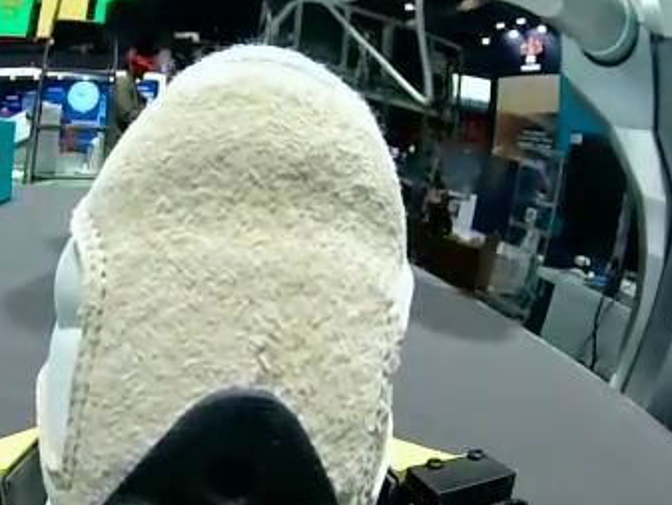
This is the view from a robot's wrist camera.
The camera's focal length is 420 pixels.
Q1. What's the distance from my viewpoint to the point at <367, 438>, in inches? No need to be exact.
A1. 3 inches

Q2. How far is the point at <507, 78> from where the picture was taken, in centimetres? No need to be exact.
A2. 404 centimetres

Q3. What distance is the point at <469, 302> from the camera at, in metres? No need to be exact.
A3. 0.47 metres

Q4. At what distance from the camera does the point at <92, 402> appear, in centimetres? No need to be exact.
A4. 6 centimetres

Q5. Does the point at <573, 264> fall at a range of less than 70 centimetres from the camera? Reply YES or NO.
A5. NO

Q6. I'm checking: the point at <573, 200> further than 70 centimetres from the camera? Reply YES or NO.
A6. YES

